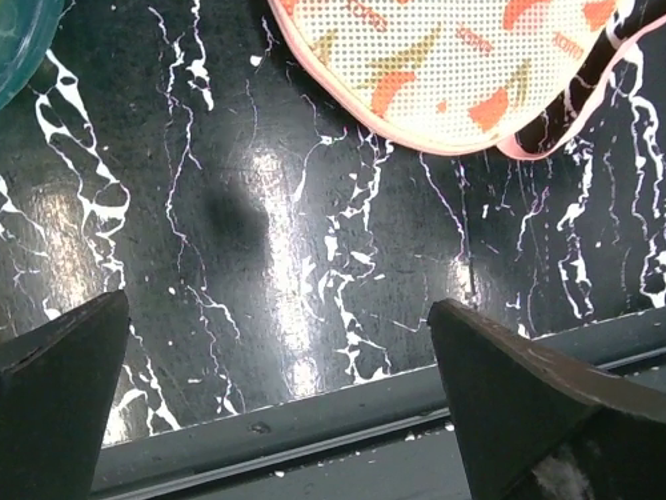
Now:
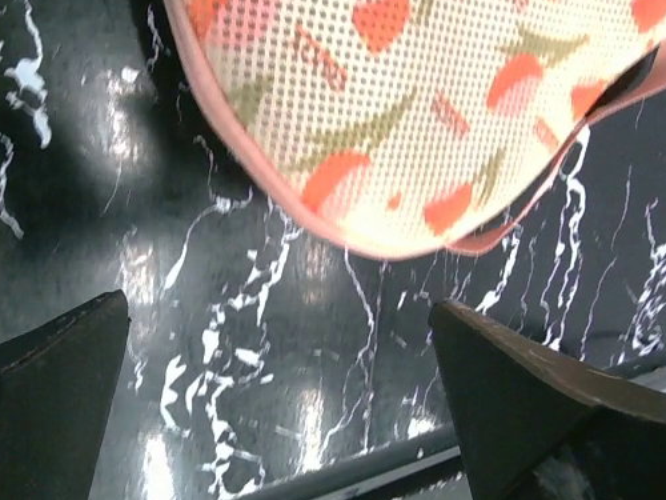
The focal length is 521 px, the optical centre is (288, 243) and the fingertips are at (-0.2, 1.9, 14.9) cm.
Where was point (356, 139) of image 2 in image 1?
[402, 62]
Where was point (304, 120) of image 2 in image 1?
[362, 54]
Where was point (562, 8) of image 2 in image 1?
out of view
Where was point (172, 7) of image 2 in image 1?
[274, 4]
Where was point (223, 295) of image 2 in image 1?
[335, 208]
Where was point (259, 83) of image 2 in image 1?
[329, 34]
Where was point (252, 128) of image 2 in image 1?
[330, 64]
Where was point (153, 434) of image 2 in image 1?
[298, 318]
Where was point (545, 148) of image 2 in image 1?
[569, 55]
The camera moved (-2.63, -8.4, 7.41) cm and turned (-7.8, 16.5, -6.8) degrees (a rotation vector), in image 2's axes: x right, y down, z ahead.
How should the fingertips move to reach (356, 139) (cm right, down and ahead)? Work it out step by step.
In image 1: (402, 62)
Lens distortion: small
With the camera's turn undone = (402, 62) rotated by (7.8, -16.5, 6.8) degrees = (278, -9)
Parallax in y = -9 - 139 = -148 px
Pixels from centre = -9 - 243 = -252 px
Depth = (focal length · move down - pixels from centre · move ahead) / parallax = (521 · (-8.4) - (-252) · 7.41) / (-148) = (-4376.4 - (-1867.32)) / (-148) = -2509.08 / (-148) = 17.0 cm
Right of the camera = (x - centre x) · depth / focal length = (356 - 288) · 17.0 / 521 = 2.2 cm
Down from the camera = (y - centre y) · depth / focal length = (139 - 243) · 17.0 / 521 = -3.4 cm
From the fingertips = (right, down, depth) - fingertips = (2.2, -3.4, 17.0) - (-0.2, 1.9, 14.9) = (2.4, -5.3, 2.1) cm
Would the fingertips close on that exact spot? no
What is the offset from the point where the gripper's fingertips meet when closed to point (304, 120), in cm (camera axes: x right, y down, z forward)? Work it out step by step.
In image 1: (362, 54)
Lens distortion: small
With the camera's turn undone = (362, 54) rotated by (7.8, -16.5, 6.8) degrees = (239, -28)
Parallax in y = -28 - 120 = -148 px
Pixels from centre = -28 - 243 = -271 px
Depth = (focal length · move down - pixels from centre · move ahead) / parallax = (521 · (-8.4) - (-271) · 7.41) / (-148) = (-4376.4 - (-2008.11)) / (-148) = -2368.29 / (-148) = 16.0 cm
Right of the camera = (x - centre x) · depth / focal length = (304 - 288) · 16.0 / 521 = 0.5 cm
Down from the camera = (y - centre y) · depth / focal length = (120 - 243) · 16.0 / 521 = -3.8 cm
From the fingertips = (right, down, depth) - fingertips = (0.5, -3.8, 16.0) - (-0.2, 1.9, 14.9) = (0.7, -5.7, 1.1) cm
Would the fingertips close on that exact spot? no
